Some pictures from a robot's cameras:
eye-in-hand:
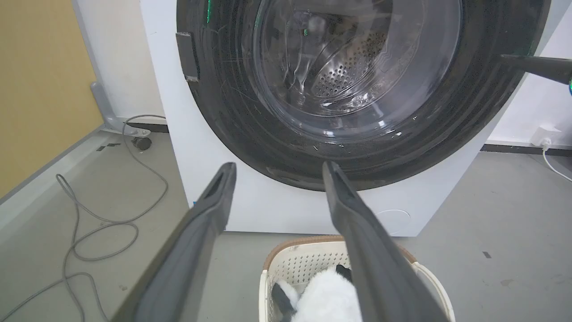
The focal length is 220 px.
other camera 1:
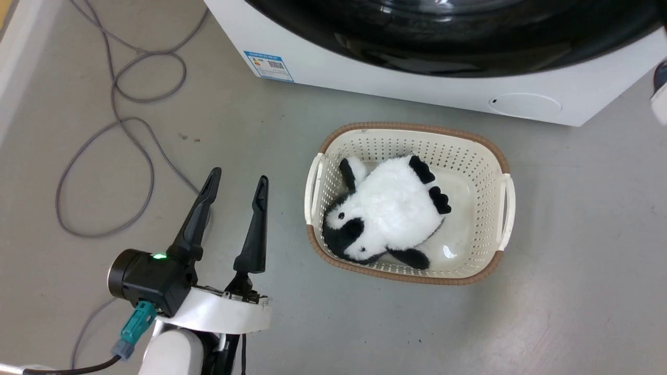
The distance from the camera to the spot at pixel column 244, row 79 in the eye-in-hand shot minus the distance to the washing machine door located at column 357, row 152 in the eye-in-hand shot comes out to -2.7 inches.
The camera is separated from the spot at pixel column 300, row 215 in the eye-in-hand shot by 21.5 inches.
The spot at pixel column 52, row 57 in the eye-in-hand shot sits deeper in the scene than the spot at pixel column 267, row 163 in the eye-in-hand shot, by 9.5 inches.
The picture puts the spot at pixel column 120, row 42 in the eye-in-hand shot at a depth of 31.0 inches.
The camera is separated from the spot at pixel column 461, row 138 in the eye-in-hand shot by 14.5 inches.
